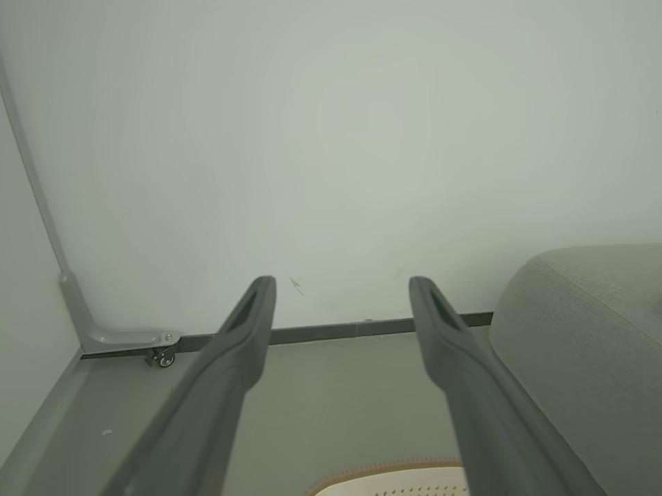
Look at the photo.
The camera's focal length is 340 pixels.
Query: The spot at (175, 326) — depth?
Result: 32.3 in.
Query: How far away does the spot at (91, 370) sit from the point where this was shot?
Result: 30.3 in.
Query: how much further back is the spot at (554, 209) compared to the spot at (509, 59)
Result: 6.1 in.
Query: farther from camera: the spot at (537, 311) or the spot at (312, 184)?
Result: The spot at (312, 184).
